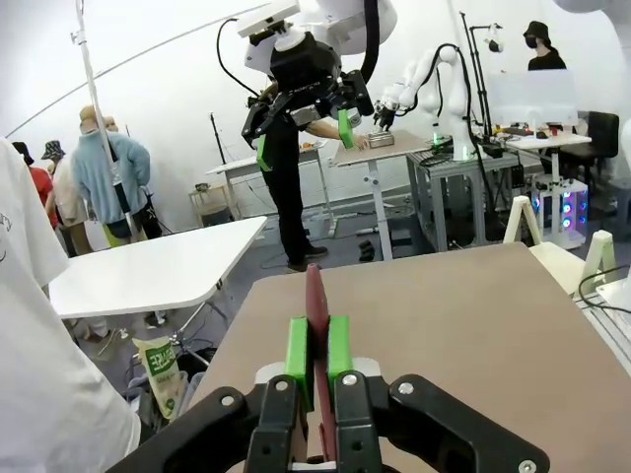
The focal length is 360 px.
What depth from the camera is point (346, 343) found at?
14.2 centimetres

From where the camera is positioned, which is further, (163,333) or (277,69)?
(163,333)

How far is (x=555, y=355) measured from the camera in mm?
387

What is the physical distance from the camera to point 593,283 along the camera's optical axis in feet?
2.27

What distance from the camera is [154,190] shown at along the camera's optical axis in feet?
14.94

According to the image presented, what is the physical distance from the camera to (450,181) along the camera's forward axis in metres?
2.55

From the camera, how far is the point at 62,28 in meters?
3.66

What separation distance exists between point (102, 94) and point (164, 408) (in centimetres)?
449.0

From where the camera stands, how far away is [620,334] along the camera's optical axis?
20.15 inches

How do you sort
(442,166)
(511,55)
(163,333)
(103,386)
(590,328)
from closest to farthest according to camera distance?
(590,328) → (103,386) → (442,166) → (163,333) → (511,55)

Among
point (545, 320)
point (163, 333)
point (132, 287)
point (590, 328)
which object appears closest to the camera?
point (590, 328)

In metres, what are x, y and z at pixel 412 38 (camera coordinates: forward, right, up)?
(3.480, 1.057, 2.294)

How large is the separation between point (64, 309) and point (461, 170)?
2.12 meters

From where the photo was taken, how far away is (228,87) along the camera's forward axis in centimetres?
395.0

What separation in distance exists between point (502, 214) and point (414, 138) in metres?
0.88

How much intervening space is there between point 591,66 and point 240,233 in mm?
3816

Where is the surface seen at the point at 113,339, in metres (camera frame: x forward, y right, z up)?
(2.505, -1.653, -0.777)

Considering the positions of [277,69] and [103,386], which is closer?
[277,69]

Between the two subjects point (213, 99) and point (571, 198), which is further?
point (213, 99)

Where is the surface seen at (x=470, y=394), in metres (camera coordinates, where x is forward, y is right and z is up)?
(0.379, 0.183, -0.182)

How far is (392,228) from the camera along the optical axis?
249.6 centimetres

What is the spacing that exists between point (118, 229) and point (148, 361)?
4.222 feet

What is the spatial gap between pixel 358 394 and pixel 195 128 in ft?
15.09
